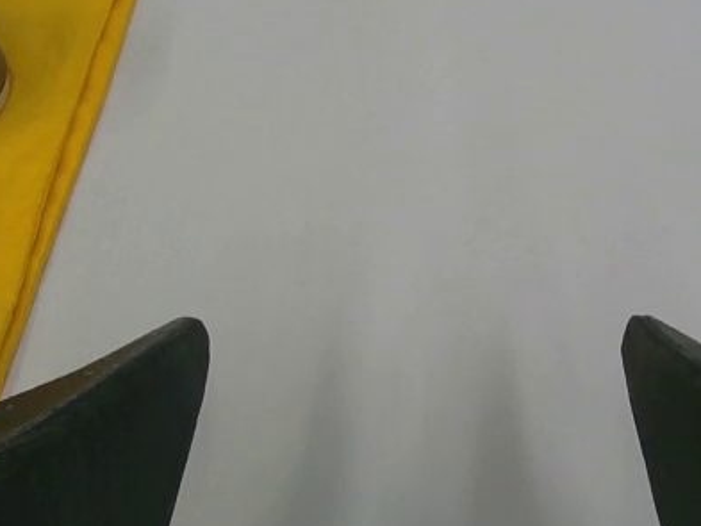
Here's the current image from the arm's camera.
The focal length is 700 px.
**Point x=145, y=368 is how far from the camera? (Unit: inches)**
~4.8 in

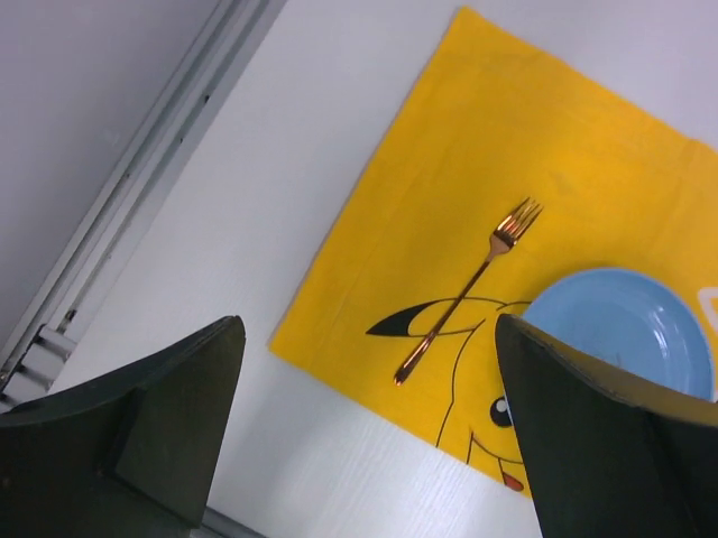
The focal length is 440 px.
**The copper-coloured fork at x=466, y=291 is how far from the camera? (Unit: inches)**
~16.1 in

